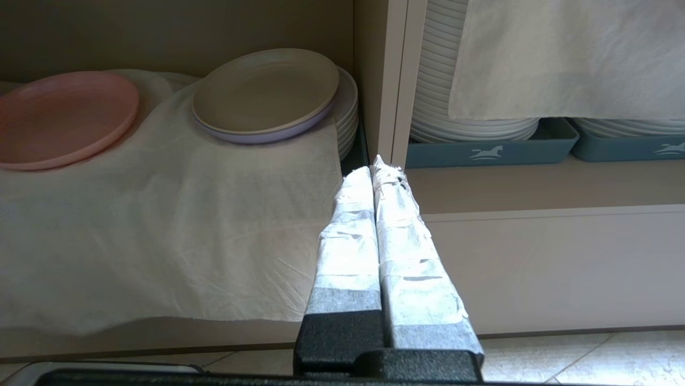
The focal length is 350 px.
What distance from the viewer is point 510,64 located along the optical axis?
1.253 ft

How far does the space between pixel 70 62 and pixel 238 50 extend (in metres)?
0.29

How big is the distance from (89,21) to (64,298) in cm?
43.1

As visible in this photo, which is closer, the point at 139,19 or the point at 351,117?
the point at 351,117

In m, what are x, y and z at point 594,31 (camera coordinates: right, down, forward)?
(0.266, -0.172, 0.361)

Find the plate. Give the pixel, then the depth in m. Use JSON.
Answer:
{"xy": [59, 115], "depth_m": 0.472}

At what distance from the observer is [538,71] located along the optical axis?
39.0 cm

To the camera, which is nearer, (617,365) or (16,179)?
(16,179)

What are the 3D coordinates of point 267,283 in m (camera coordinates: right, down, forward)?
(-0.102, 0.118, 0.449)

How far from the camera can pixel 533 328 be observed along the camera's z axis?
0.65 meters

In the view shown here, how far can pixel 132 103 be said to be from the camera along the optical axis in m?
0.46

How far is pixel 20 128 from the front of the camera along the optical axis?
1.474 feet

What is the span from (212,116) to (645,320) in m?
0.86

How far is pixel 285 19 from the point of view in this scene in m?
0.56

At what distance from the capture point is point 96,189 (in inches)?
15.19

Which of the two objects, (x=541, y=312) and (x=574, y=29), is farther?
(x=541, y=312)

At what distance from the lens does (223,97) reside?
18.15 inches

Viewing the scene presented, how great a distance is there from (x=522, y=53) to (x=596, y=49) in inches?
3.19
